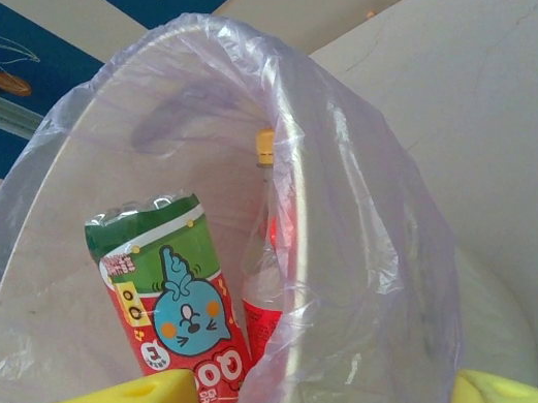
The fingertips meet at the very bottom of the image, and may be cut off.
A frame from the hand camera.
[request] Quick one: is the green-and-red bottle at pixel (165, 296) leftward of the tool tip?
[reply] Yes
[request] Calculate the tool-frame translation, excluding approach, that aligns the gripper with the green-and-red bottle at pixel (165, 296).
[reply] It's 8.0 centimetres left and 4.2 centimetres down.
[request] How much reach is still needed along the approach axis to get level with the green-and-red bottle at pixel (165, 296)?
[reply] 10.1 centimetres ahead.
